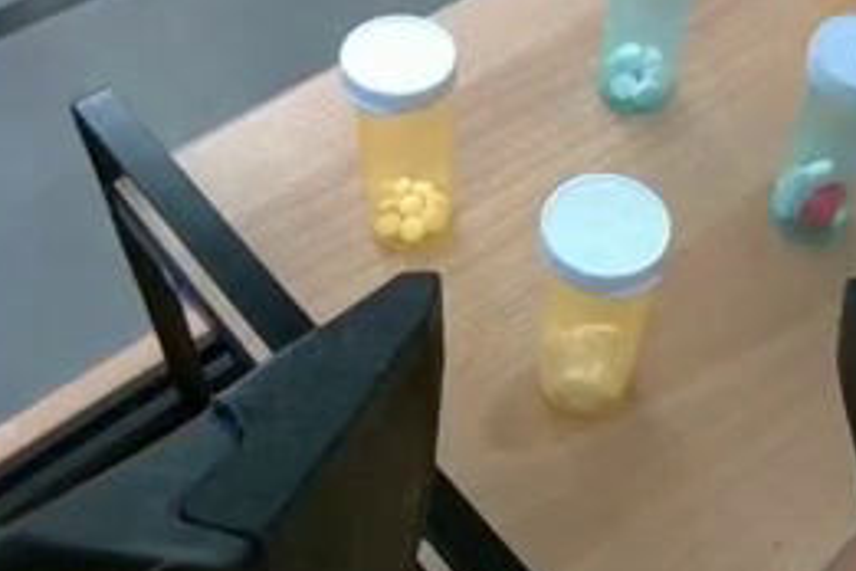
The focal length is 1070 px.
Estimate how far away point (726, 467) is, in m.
0.25
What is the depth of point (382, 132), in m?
0.25
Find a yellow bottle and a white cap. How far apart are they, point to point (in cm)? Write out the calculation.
Yellow bottle: pixel (395, 54), depth ≈ 24.2 cm
White cap: pixel (605, 214), depth ≈ 21.6 cm
Gap across the image ≈ 5.8 cm
Depth gap = 24.2 - 21.6 = 2.6 cm
Distance = sqrt(gap across the image^2 + depth gap^2) = sqrt(5.8^2 + 2.6^2) = 6.4 cm
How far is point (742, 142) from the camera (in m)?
0.32
